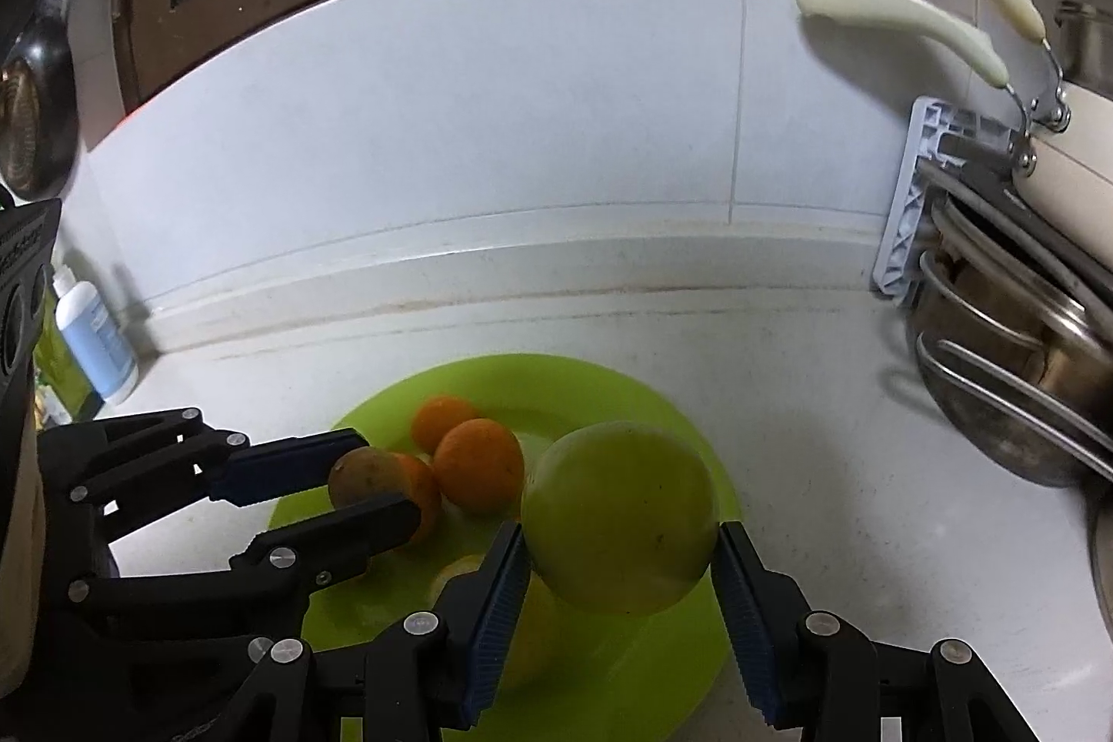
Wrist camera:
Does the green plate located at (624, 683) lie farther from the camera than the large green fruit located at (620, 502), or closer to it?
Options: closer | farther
farther
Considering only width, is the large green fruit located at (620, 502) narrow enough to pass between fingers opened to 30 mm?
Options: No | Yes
No
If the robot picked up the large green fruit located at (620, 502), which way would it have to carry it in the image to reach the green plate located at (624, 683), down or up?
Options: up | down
down
